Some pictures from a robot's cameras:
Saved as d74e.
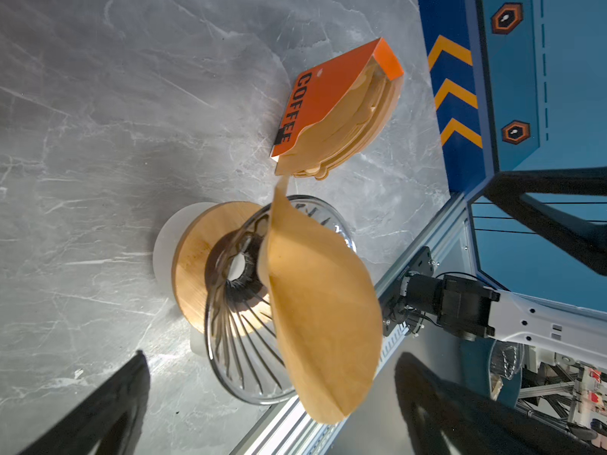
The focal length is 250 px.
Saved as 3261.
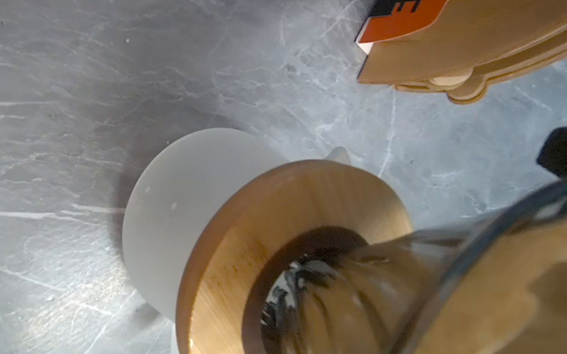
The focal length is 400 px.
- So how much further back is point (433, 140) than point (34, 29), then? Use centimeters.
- Approximately 17.4 centimeters.
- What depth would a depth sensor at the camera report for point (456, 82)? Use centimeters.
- Approximately 27.2 centimeters.
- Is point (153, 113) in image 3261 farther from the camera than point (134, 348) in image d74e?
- No.
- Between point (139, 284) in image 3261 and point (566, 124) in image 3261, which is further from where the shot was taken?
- Point (566, 124) in image 3261.
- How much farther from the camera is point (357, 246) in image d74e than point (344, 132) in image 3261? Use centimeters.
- 15.9 centimeters.
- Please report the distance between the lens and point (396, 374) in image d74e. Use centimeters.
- Approximately 10.1 centimeters.
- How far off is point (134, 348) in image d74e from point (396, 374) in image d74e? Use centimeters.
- Approximately 24.3 centimeters.
